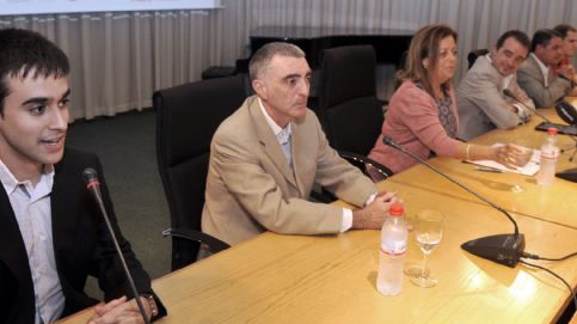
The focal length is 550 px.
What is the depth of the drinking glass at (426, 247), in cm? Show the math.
Edges: (431, 210), (421, 287)
Physical size ≈ 20.3 cm
Apparent size = √((431 − 421)² + (287 − 210)²) = 78 px
Distance from the camera = focal length × physical size ÷ apparent size = 550 × 20.3 ÷ 78 = 143.1 cm
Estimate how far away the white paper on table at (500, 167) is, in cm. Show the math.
Edges: (467, 161), (538, 170)
Physical size ≈ 30.1 cm
Apparent size = √((538 − 467)² + (170 − 161)²) = 72 px
Distance from the camera = focal length × physical size ÷ apparent size = 550 × 30.1 ÷ 72 = 229.9 cm
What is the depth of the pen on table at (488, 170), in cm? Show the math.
Edges: (475, 168), (503, 171)
Physical size ≈ 11.4 cm
Apparent size = √((503 − 475)² + (171 − 168)²) = 28 px
Distance from the camera = focal length × physical size ÷ apparent size = 550 × 11.4 ÷ 28 = 223.9 cm
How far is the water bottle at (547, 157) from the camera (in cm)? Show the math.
Edges: (555, 128), (542, 186)
Physical size ≈ 22.7 cm
Apparent size = √((555 − 542)² + (186 − 128)²) = 59 px
Distance from the camera = focal length × physical size ÷ apparent size = 550 × 22.7 ÷ 59 = 211.6 cm
